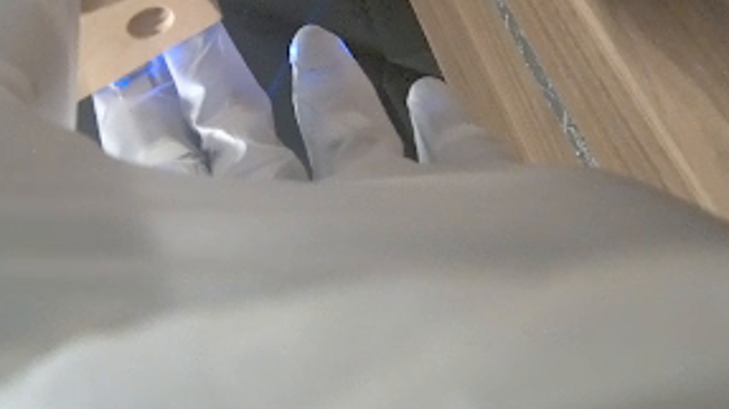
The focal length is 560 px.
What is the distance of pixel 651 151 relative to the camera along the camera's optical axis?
234 mm

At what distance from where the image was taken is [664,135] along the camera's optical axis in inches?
8.70

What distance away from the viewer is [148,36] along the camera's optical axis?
0.418 ft

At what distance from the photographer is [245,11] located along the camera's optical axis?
683 millimetres

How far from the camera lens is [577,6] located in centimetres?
24.5

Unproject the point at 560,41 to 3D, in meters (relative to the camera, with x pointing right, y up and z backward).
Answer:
(0.086, 0.070, -0.276)

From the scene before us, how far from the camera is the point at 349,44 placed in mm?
649

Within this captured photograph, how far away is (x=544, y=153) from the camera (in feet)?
1.208

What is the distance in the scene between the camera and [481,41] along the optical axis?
409 mm

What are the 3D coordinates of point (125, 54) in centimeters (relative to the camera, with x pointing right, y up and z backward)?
(-5.9, 3.4, -12.8)

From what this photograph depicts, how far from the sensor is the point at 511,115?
1.324ft
